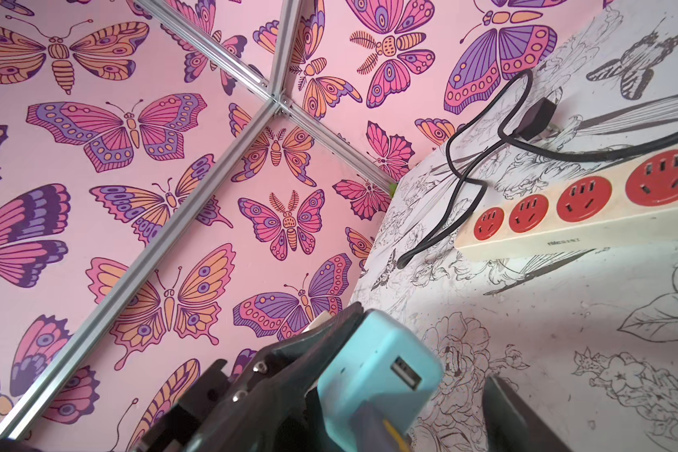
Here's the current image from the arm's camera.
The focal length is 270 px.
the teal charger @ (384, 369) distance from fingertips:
1.1cm
